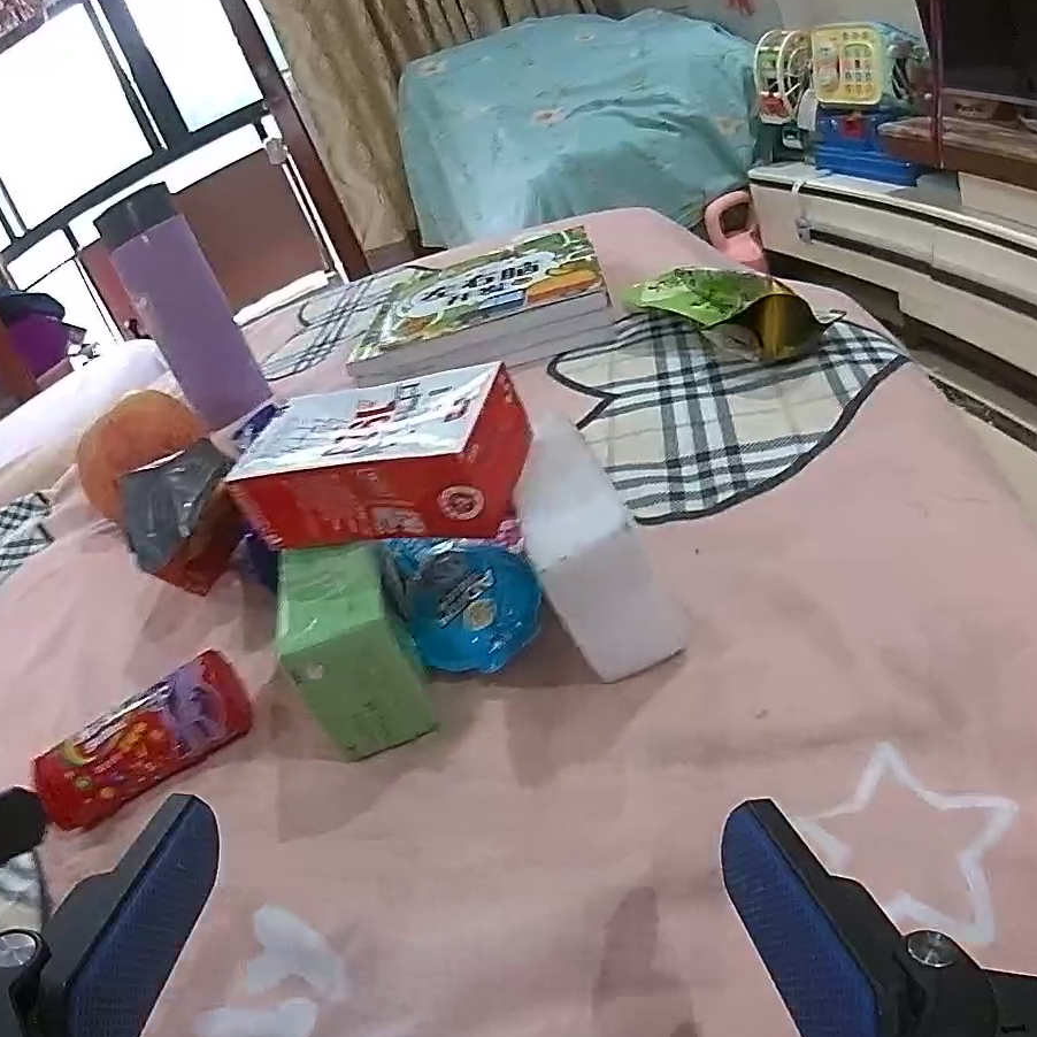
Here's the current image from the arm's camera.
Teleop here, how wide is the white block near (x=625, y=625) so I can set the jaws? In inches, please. 1.1 inches
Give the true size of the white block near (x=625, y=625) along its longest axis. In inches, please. 3.0 inches
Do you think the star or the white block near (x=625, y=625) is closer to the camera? the star
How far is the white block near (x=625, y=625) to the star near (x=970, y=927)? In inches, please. 4.7 inches
